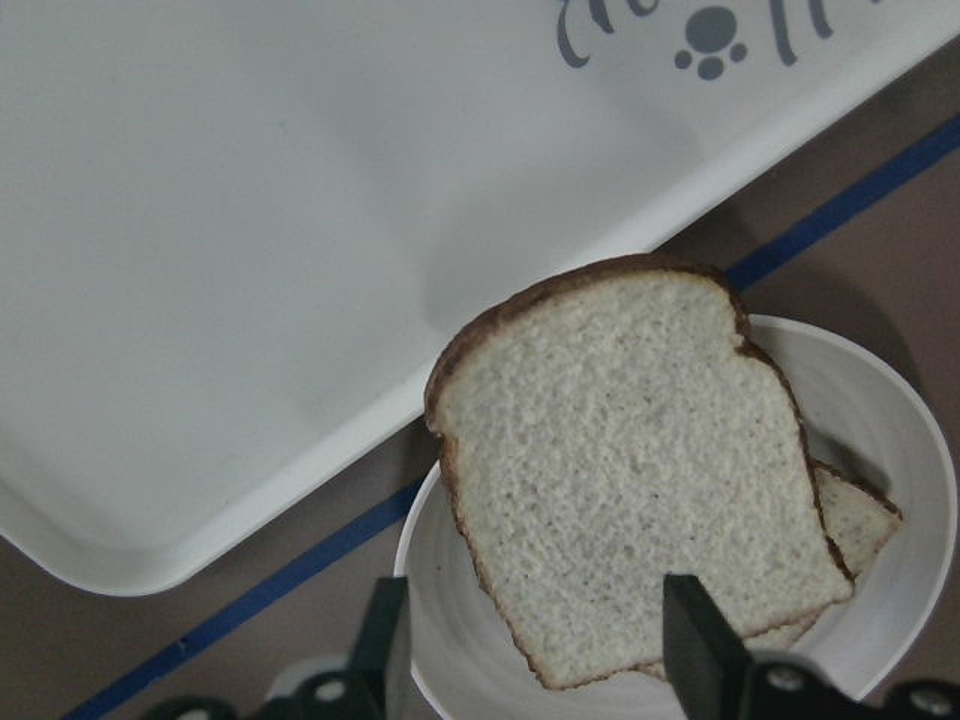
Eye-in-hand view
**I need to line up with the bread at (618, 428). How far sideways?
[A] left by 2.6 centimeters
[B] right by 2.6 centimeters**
[B] right by 2.6 centimeters

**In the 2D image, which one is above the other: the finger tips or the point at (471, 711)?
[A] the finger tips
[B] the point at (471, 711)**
[A] the finger tips

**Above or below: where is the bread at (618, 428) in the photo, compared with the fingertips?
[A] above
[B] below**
[A] above

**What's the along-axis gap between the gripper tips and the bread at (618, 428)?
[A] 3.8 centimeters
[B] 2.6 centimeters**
[A] 3.8 centimeters

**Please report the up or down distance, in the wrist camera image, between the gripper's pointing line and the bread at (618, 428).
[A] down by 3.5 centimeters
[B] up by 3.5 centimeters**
[B] up by 3.5 centimeters

